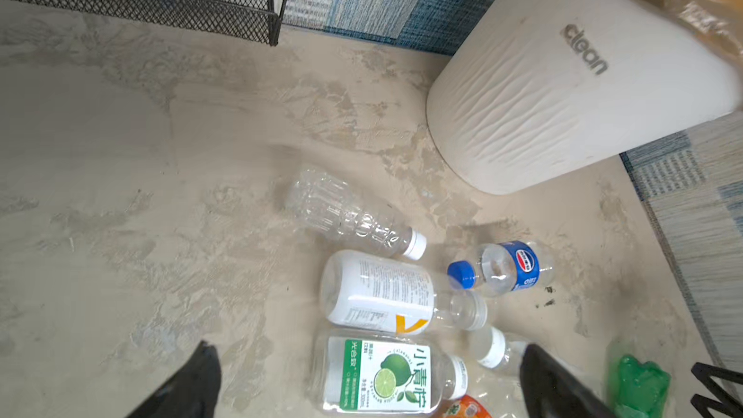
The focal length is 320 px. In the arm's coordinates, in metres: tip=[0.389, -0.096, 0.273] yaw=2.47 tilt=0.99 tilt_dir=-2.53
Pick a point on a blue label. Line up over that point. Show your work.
Blue label: pixel (525, 258)
Spot straight below the gripper: (269, 352)
Offset right in the picture ≈ 0.294 m
Offset up in the picture ≈ 0.097 m
Picture right, in the arm's axes = (cos(yaw), sin(yaw)) = (cos(2.47), sin(2.47)) = (-0.783, 0.622)
Picture up, in the arm's axes = (-sin(yaw), cos(yaw)) = (-0.622, -0.783)
Move = offset right × picture right + offset up × picture up = 0.294 × (-0.783, 0.622) + 0.097 × (-0.622, -0.783) = (-0.291, 0.107) m
Target = tip + move = (0.389, -0.096) + (-0.291, 0.107) = (0.098, 0.011) m
Length of the move = √((-0.291)² + 0.107²) = 0.310 m
Already lined up (within 0.02 m)? 0.310 ≥ 0.02, so no
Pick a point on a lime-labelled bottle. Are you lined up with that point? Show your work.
Lime-labelled bottle: pixel (376, 372)
Spot straight below the gripper: (269, 352)
Offset right in the picture ≈ 0.095 m
Offset up in the picture ≈ -0.017 m
Picture right, in the arm's axes = (cos(yaw), sin(yaw)) = (cos(2.47), sin(2.47)) = (-0.783, 0.622)
Picture up, in the arm's axes = (-sin(yaw), cos(yaw)) = (-0.622, -0.783)
Move = offset right × picture right + offset up × picture up = 0.095 × (-0.783, 0.622) + (-0.017) × (-0.622, -0.783) = (-0.064, 0.072) m
Target = tip + move = (0.389, -0.096) + (-0.064, 0.072) = (0.325, -0.024) m
Length of the move = √((-0.064)² + 0.072²) = 0.096 m
Lined up (within 0.02 m)? 0.096 ≥ 0.02, so no
